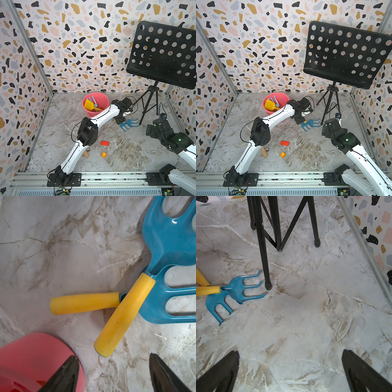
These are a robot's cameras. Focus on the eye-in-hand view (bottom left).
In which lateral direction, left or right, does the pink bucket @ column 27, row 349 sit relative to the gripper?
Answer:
Left.
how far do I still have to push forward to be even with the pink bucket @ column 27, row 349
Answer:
48mm.
